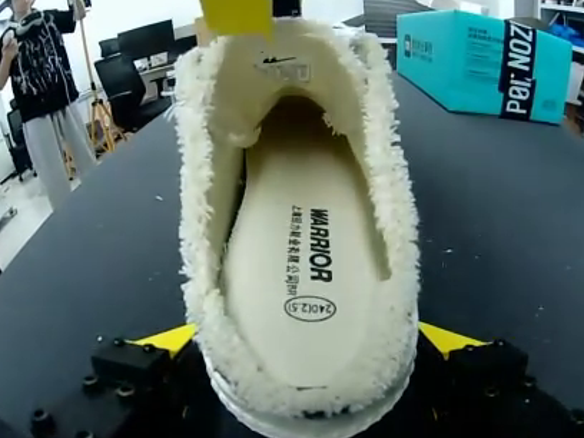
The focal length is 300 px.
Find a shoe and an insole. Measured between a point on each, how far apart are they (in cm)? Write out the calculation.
Shoe: pixel (301, 407), depth ≈ 5.7 cm
Insole: pixel (308, 255), depth ≈ 10.6 cm
Offset across the image ≈ 2.8 cm
Depth offset = 10.6 − 5.7 = 4.9 cm
Distance = √(offset across the image² + depth offset²) = √(2.8² + 4.9²) = 5.6 cm
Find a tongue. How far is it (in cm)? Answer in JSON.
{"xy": [279, 78], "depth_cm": 12.5}
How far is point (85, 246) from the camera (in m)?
0.173
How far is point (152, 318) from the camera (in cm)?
12.5
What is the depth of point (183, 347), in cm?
8.3
